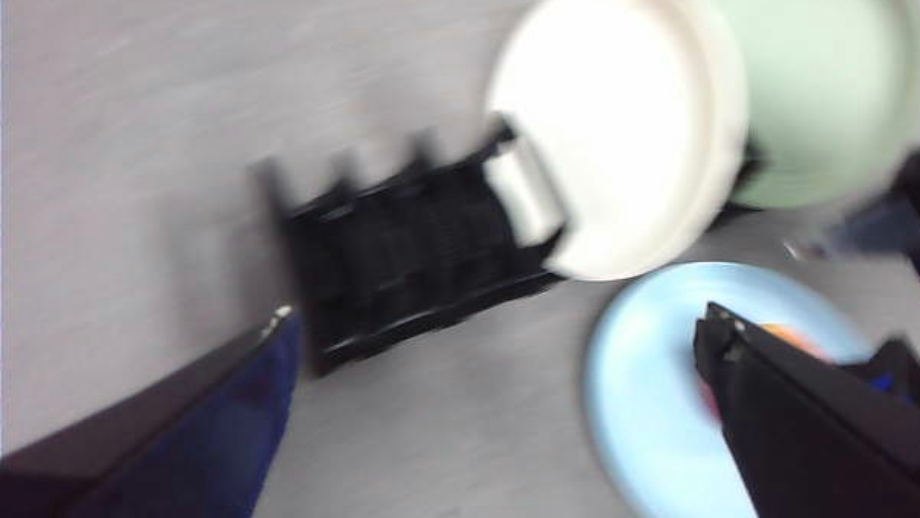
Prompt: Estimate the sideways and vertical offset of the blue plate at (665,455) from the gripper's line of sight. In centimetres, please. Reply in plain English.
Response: Move 10.4 cm to the right and 24.3 cm down to align with the blue plate at (665,455).

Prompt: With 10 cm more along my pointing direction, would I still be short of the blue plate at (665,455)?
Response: Yes.

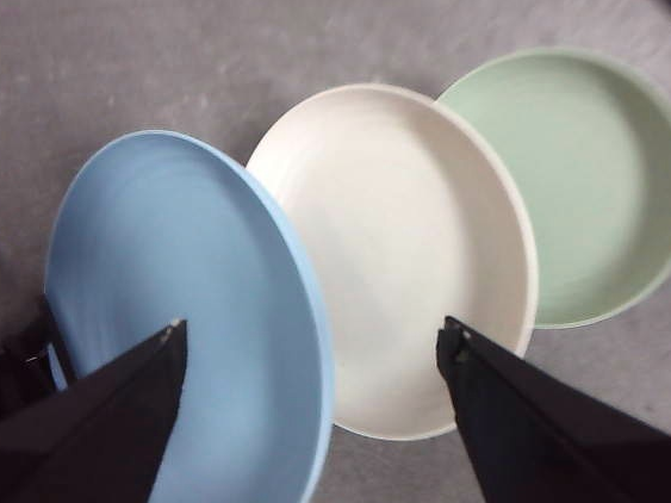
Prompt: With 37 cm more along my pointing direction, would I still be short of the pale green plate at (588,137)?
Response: No.

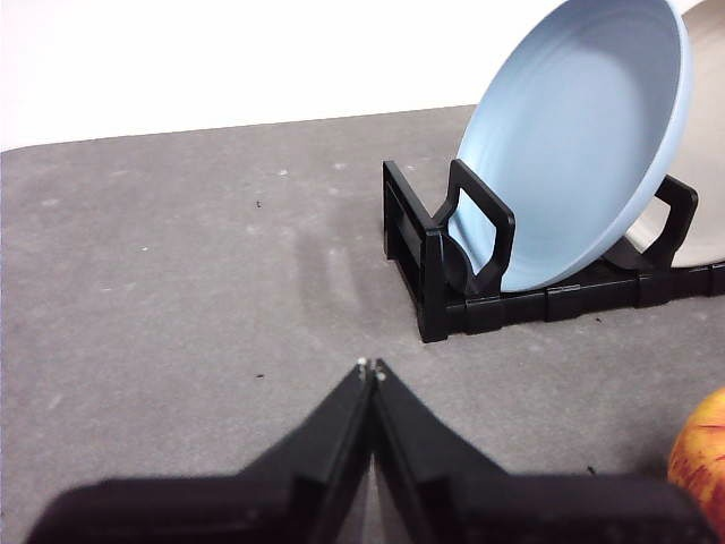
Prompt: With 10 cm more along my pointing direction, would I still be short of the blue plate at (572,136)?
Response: Yes.

